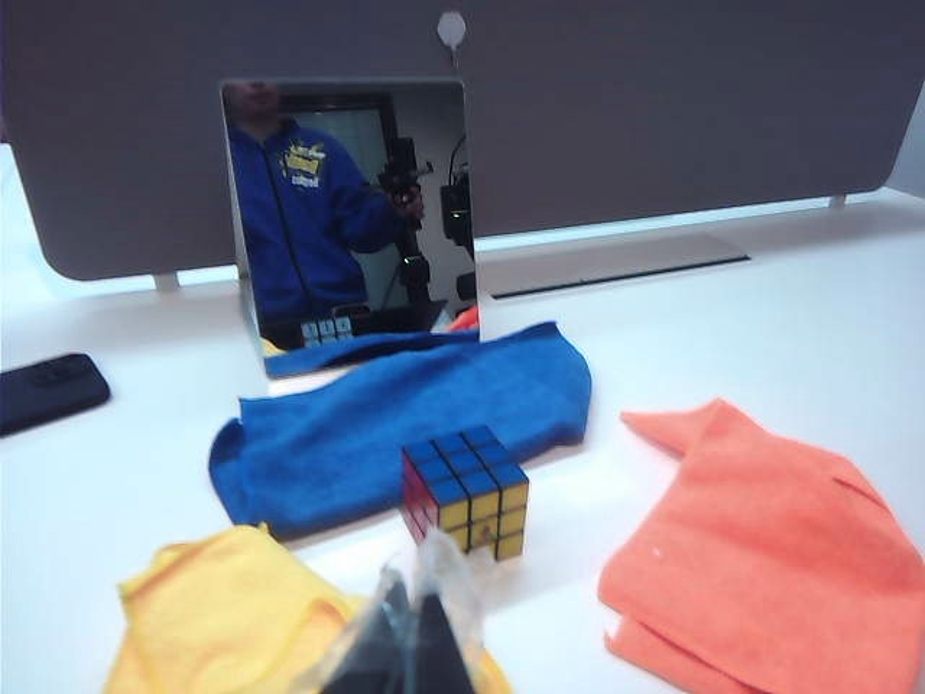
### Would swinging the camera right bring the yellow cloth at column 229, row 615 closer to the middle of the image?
no

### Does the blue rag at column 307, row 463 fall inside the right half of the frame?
no

